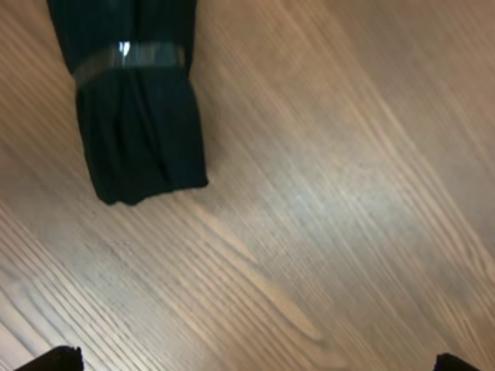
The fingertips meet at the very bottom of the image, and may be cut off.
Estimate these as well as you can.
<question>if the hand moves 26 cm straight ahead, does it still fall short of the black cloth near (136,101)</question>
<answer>No</answer>
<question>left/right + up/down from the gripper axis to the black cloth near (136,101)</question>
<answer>7.7 cm to the left, then 2.9 cm up</answer>
